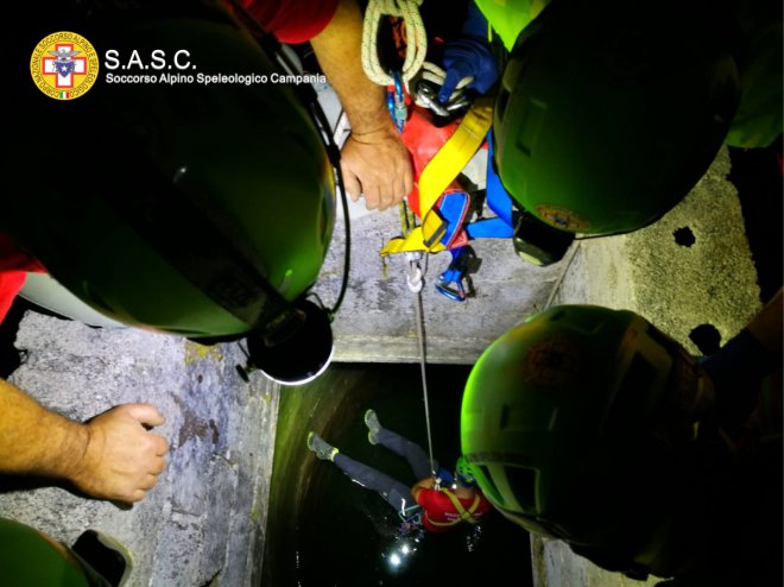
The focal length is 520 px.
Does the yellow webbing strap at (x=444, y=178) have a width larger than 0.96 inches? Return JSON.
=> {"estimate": true}
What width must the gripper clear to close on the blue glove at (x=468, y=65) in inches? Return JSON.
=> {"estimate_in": 4.2}
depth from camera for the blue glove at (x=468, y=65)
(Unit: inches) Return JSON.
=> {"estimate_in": 34.7}
